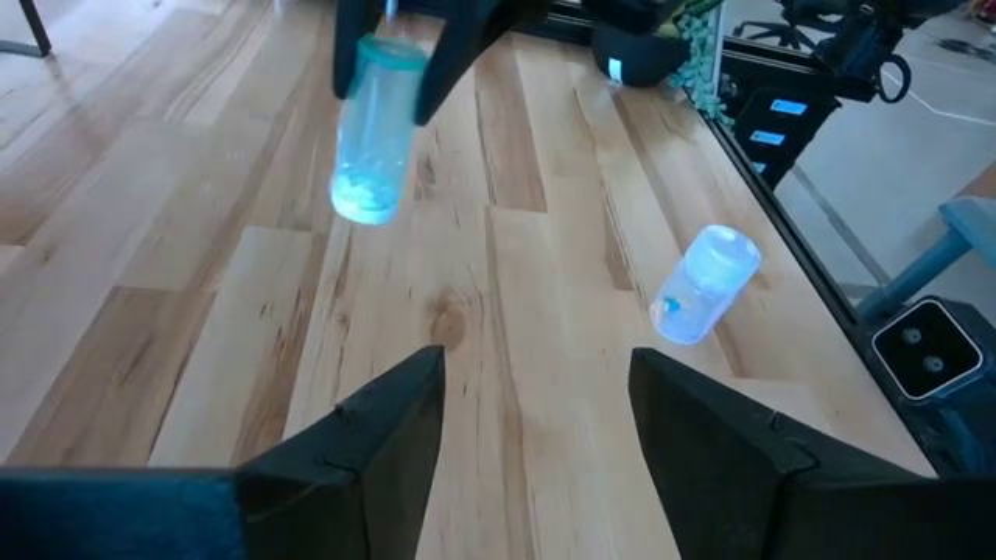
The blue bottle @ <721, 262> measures 0.03 m across.
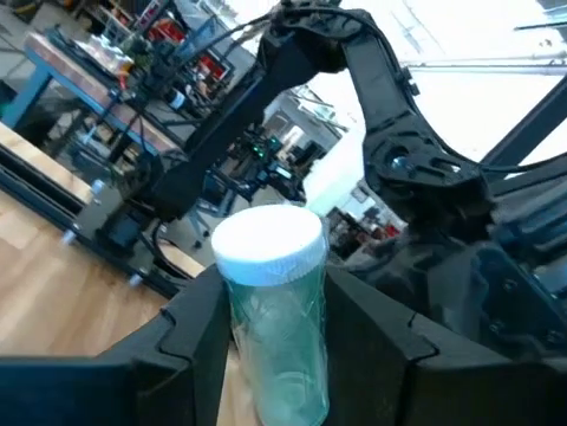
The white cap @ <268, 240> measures 0.03 m across.
